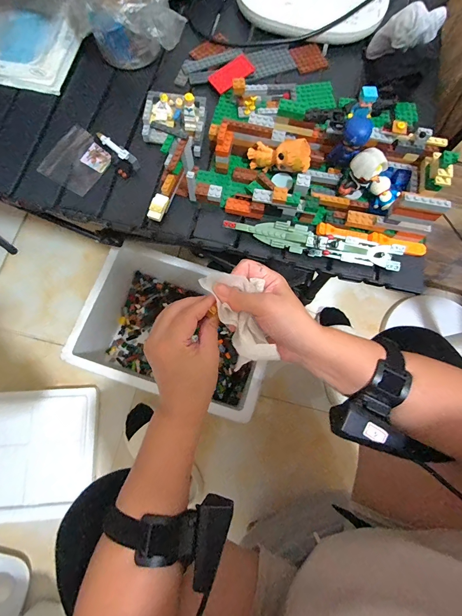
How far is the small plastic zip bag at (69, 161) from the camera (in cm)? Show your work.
Edge pixels: (93, 136), (54, 182)
Actual size ≈ 8.1 cm
Apparent size = √((93 - 54)² + (182 - 136)²) = 60 px
Focal length ≈ 300 px
Distance from the camera = focal length × actual size / apparent size = 300 × 8.1 / 60 = 40.5 cm
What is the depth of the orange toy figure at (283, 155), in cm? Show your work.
Edge pixels: (246, 157), (311, 152)
Actual size ≈ 8.2 cm
Apparent size = √((311 - 246)² + (157 - 152)²) = 65 px
Distance from the camera = focal length × actual size / apparent size = 300 × 8.2 / 65 = 37.8 cm
